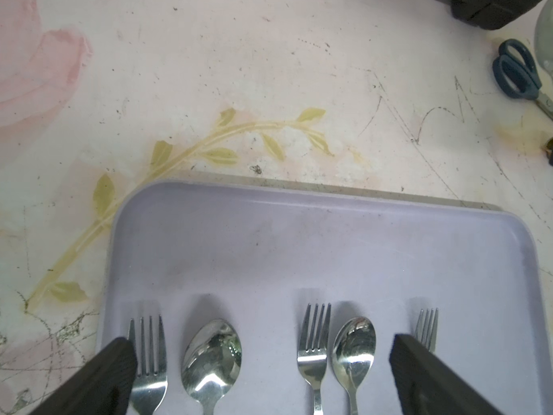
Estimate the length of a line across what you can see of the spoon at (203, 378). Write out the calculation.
Actual size ≈ 3.4 cm
Opposite edges: (182, 371), (230, 388)
Size in the image = sqrt((230 - 182)^2 + (388 - 371)^2) = 51 px
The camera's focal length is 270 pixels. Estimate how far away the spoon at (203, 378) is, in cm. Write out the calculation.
Depth = focal length * actual size / size in the image = 270 * 3.4 / 51 = 18.0 cm
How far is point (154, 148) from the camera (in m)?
0.197
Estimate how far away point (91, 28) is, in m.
0.200
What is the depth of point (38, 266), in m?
0.166
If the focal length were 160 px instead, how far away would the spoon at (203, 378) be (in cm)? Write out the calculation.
Depth = focal length * actual size / size in the image = 160 * 3.4 / 51 = 10.7 cm
